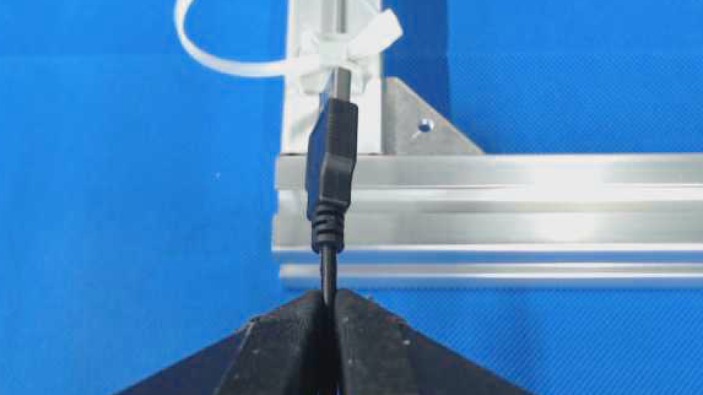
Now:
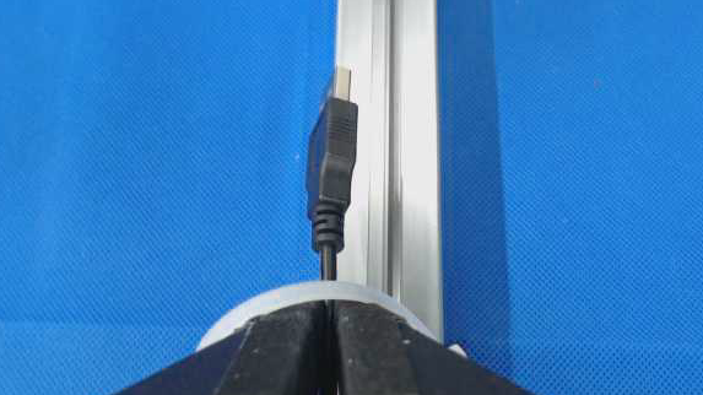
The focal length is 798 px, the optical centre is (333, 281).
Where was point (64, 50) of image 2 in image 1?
out of view
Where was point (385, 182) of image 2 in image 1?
out of view
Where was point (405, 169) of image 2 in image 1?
out of view
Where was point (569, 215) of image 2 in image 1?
out of view
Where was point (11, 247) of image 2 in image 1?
[36, 8]
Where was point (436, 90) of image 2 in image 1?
out of view
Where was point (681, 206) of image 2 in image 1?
out of view
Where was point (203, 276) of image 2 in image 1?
[194, 22]
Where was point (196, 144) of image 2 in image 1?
out of view
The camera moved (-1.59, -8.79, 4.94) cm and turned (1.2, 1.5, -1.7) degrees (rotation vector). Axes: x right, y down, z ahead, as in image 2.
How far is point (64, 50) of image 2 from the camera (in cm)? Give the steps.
Same point in image 1: out of view, so can't triangulate
Depth by eye ≈ 27.9 cm
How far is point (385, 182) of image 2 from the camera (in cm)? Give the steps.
Same point in image 1: out of view, so can't triangulate
Depth by eye ≈ 22.2 cm
